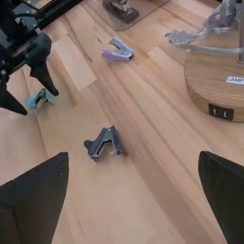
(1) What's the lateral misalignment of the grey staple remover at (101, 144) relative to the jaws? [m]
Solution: Roughly 0.029 metres to the left for the grey staple remover at (101, 144).
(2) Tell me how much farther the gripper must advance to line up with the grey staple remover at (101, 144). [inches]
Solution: It's 7.1 inches.
